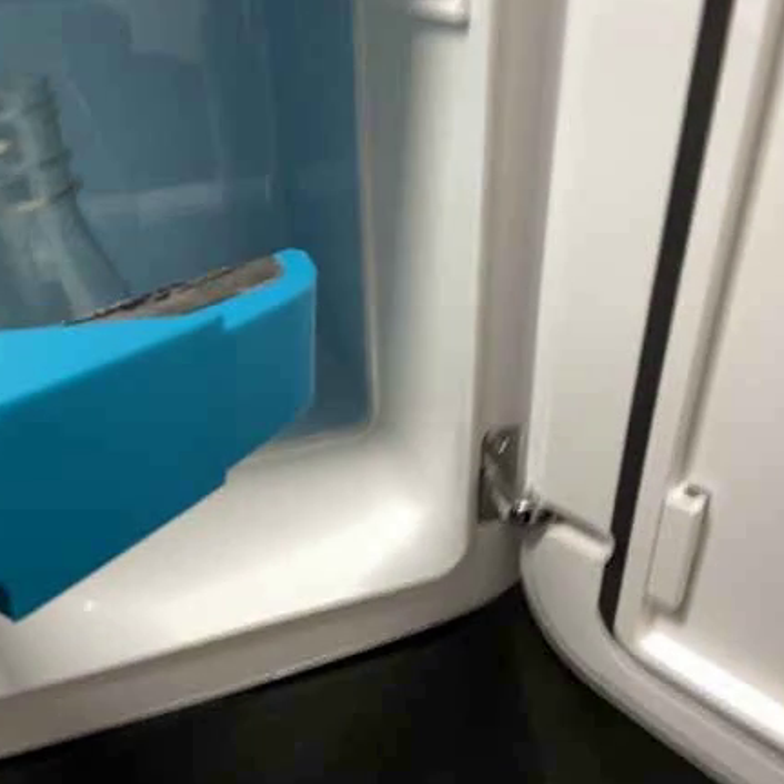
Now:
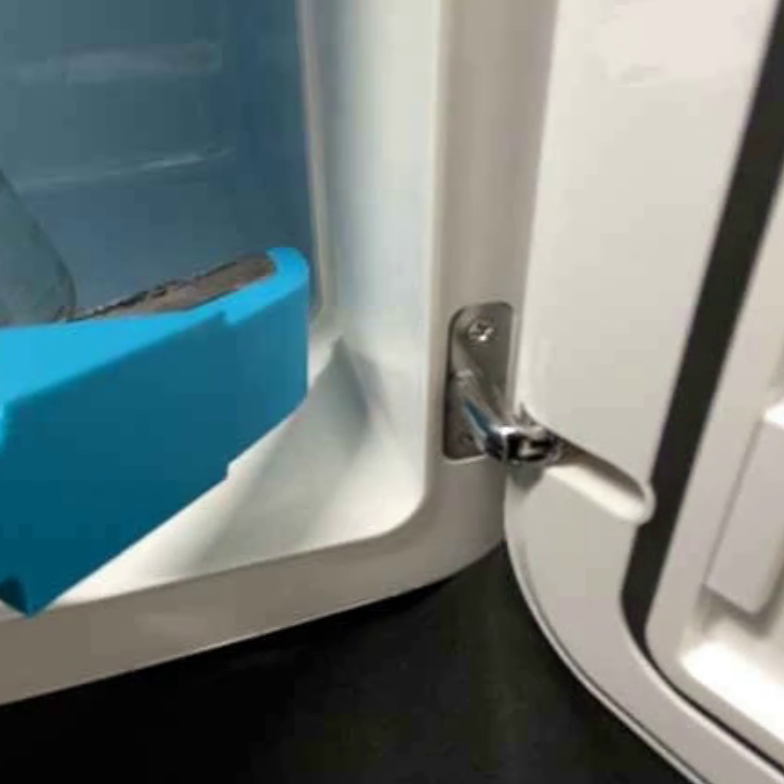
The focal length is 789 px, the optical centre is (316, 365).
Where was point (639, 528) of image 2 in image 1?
[606, 561]
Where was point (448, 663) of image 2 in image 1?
[486, 666]
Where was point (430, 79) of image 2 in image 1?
[468, 303]
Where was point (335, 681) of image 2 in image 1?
[409, 683]
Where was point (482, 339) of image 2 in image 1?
[502, 449]
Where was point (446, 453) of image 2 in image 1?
[478, 522]
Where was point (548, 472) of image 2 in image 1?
[547, 533]
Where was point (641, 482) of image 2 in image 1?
[605, 532]
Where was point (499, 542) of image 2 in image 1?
[514, 582]
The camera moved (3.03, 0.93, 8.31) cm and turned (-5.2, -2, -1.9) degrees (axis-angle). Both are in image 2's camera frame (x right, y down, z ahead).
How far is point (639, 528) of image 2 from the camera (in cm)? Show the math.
Match in image 1: (606, 561)
Lens distortion: small
With the camera's turn undone = (606, 561) rotated by (5.2, 2, 1.9) degrees = (626, 498)
Disparity in y = 498 − 528 = -30 px
Pixels from centre = 498 − 365 = 133 px
Depth = (focal length × move down − pixels from centre × move ahead) ÷ disparity = (789 × 0.93 − 133 × 8.31) ÷ (-30) = (733.77 − 1105.23) ÷ (-30) = -371.46 ÷ (-30) = 12.4 cm
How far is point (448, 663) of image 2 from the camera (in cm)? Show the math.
Match in image 1: (486, 666)
Lens distortion: small
With the camera's turn undone = (486, 666) rotated by (5.2, 2, 1.9) degrees = (501, 594)
Disparity in y = 594 − 663 = -69 px
Pixels from centre = 594 − 365 = 229 px
Depth = (focal length × move down − pixels from centre × move ahead) ÷ disparity = (789 × 0.93 − 229 × 8.31) ÷ (-69) = (733.77 − 1902.99) ÷ (-69) = -1169.22 ÷ (-69) = 16.9 cm
